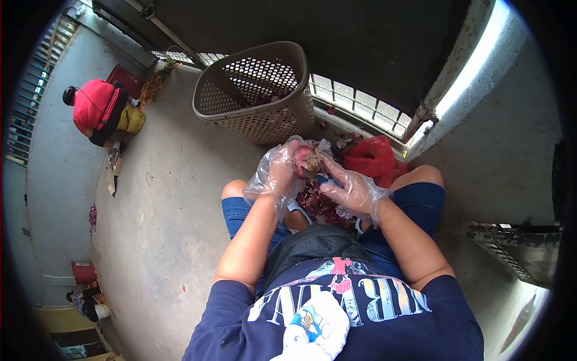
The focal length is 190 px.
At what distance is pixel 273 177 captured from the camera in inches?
11.88

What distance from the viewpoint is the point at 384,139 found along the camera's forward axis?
59.0 centimetres

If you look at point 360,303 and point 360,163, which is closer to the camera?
point 360,303

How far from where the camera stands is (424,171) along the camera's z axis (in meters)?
0.301

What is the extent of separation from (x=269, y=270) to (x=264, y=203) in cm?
16.5

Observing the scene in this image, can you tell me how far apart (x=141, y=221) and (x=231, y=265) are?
4.705 feet

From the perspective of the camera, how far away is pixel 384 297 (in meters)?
0.179

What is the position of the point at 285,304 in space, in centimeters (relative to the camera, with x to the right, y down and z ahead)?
(-0.1, 15.3, 19.8)

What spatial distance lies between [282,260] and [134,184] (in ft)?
5.384

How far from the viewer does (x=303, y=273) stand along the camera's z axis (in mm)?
291

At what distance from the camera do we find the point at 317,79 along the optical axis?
924mm

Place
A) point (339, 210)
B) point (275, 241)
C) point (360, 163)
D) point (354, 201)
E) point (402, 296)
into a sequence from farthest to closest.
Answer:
point (360, 163) > point (275, 241) > point (339, 210) > point (354, 201) > point (402, 296)

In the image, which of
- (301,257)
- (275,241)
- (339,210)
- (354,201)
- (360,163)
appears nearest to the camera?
(354,201)

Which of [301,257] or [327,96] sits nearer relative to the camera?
[301,257]

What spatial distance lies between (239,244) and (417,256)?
31.2cm

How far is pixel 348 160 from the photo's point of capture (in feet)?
2.348

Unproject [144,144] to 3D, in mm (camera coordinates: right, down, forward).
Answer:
(-1297, -361, 1308)

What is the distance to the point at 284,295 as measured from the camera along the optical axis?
0.213m

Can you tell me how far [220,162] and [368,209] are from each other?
89.5 cm

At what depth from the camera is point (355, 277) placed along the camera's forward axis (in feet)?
0.742

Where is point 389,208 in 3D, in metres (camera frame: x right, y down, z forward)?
(0.170, 0.041, 0.268)

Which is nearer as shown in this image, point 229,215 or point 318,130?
point 229,215

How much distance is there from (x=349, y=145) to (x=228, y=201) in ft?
1.987
